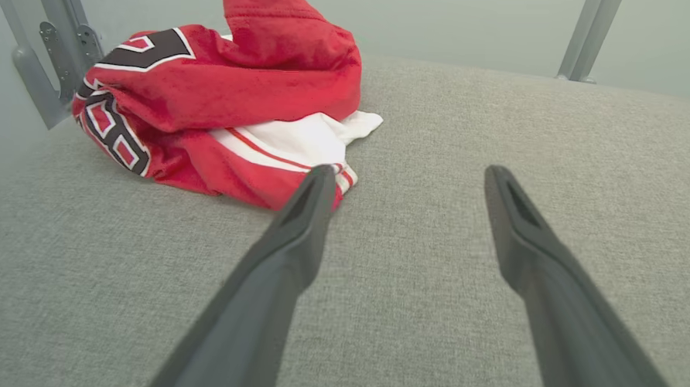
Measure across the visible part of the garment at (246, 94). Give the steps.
Physical size: about 14.0 cm
Edges: (176, 186), (313, 8)
Size in pixels = sqrt((313 - 176)^2 + (186 - 8)^2) = 225 px
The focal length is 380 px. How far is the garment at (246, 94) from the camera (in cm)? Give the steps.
Distance from the camera = focal length * physical size / size in pixels = 380 * 14.0 / 225 = 23.6 cm
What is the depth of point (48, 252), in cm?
18.6
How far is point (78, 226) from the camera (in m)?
0.199
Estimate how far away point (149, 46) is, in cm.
21.7
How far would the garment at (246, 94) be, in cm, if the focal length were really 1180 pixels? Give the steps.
Distance from the camera = focal length * physical size / size in pixels = 1180 * 14.0 / 225 = 73.4 cm
